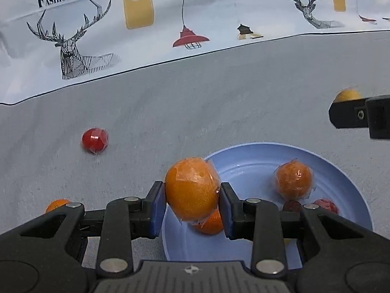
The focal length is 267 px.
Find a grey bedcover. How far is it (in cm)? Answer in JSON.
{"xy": [237, 106], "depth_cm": 38.5}
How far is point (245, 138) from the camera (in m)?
0.34
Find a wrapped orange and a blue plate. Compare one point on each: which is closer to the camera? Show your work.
Wrapped orange: pixel (191, 189), depth ≈ 14.4 cm
Blue plate: pixel (355, 189), depth ≈ 23.2 cm
Depths: 14.4 < 23.2
Closer to the camera: wrapped orange
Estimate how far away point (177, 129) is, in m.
0.35
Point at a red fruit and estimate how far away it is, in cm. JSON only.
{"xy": [95, 140], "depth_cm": 31.4}
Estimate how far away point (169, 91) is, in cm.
41.8
